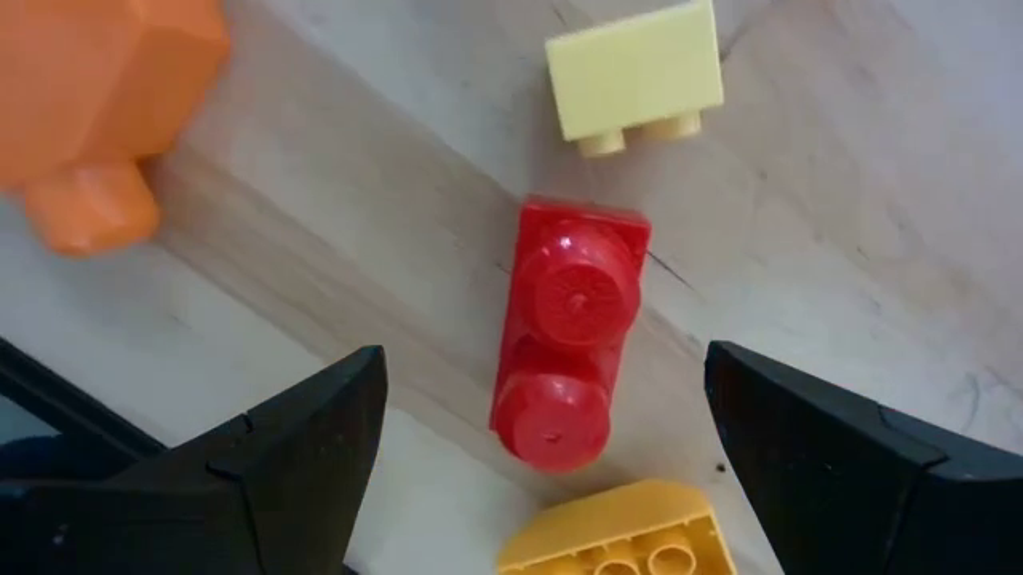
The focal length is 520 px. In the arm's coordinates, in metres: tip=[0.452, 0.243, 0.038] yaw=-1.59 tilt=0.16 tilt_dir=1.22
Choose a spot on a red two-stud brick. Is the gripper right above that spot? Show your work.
Red two-stud brick: pixel (568, 336)
Going straight down, the gripper lands at: (563, 359)
Gap right in the image ≈ 0.001 m
Gap up in the image ≈ 0.007 m
Image right, in the arm's axes = (cos(yaw), sin(yaw)) = (cos(-1.59), sin(-1.59)) = (-0.019, -1.000)
Image up, in the arm's axes = (-sin(yaw), cos(yaw)) = (1.000, -0.019)
Move = gap right × image right + gap up × image up = 0.001 × (-0.019, -1.000) + 0.007 × (1.000, -0.019) = (0.007, -0.001) m
New position = tip + move = (0.452, 0.243) + (0.007, -0.001) = (0.459, 0.242) m
Length of the move = √(0.007² + (-0.001)²) = 0.007 m
Lined up (within 0.02 m)? 0.007 < 0.02, so yes
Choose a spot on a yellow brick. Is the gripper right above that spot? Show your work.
Yellow brick: pixel (632, 72)
Going straight down, the gripper lands at: (563, 359)
Gap right in the image ≈ 0.011 m
Gap up in the image ≈ 0.060 m
Image right, in the arm's axes = (cos(yaw), sin(yaw)) = (cos(-1.59), sin(-1.59)) = (-0.019, -1.000)
Image up, in the arm's axes = (-sin(yaw), cos(yaw)) = (1.000, -0.019)
Move = gap right × image right + gap up × image up = 0.011 × (-0.019, -1.000) + 0.060 × (1.000, -0.019) = (0.060, -0.012) m
New position = tip + move = (0.452, 0.243) + (0.060, -0.012) = (0.512, 0.231) m
Length of the move = √(0.060² + (-0.012)²) = 0.061 m
Lined up (within 0.02 m)? 0.061 ≥ 0.02, so no
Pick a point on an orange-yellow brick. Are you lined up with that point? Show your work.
Orange-yellow brick: pixel (616, 535)
Going straight down, the gripper lands at: (563, 359)
Gap right in the image ≈ 0.016 m
Gap up in the image ≈ -0.058 m
Image right, in the arm's axes = (cos(yaw), sin(yaw)) = (cos(-1.59), sin(-1.59)) = (-0.019, -1.000)
Image up, in the arm's axes = (-sin(yaw), cos(yaw)) = (1.000, -0.019)
Move = gap right × image right + gap up × image up = 0.016 × (-0.019, -1.000) + (-0.058) × (1.000, -0.019) = (-0.058, -0.015) m
New position = tip + move = (0.452, 0.243) + (-0.058, -0.015) = (0.394, 0.228) m
Length of the move = √((-0.058)² + (-0.015)²) = 0.060 m
Lined up (within 0.02 m)? 0.060 ≥ 0.02, so no
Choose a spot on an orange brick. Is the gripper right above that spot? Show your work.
Orange brick: pixel (96, 96)
Going straight down, the gripper lands at: (563, 359)
Gap right in the image ≈ -0.103 m
Gap up in the image ≈ 0.056 m
Image right, in the arm's axes = (cos(yaw), sin(yaw)) = (cos(-1.59), sin(-1.59)) = (-0.019, -1.000)
Image up, in the arm's axes = (-sin(yaw), cos(yaw)) = (1.000, -0.019)
Move = gap right × image right + gap up × image up = -0.103 × (-0.019, -1.000) + 0.056 × (1.000, -0.019) = (0.058, 0.102) m
New position = tip + move = (0.452, 0.243) + (0.058, 0.102) = (0.510, 0.345) m
Length of the move = √(0.058² + 0.102²) = 0.117 m
Lined up (within 0.02 m)? 0.117 ≥ 0.02, so no
